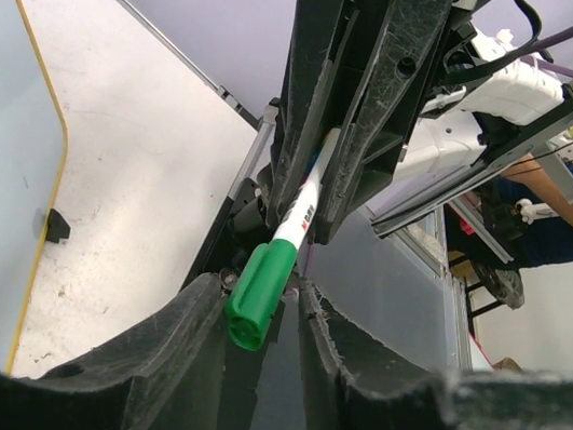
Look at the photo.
* **nearer to lens (the spot at (464, 348) / the cap seen at (260, 292)):** the cap seen at (260, 292)
* **nearer to lens (the spot at (421, 80) / the spot at (221, 207)):** the spot at (421, 80)
* **nearer to lens (the spot at (523, 88) / the spot at (490, 64)):** the spot at (490, 64)
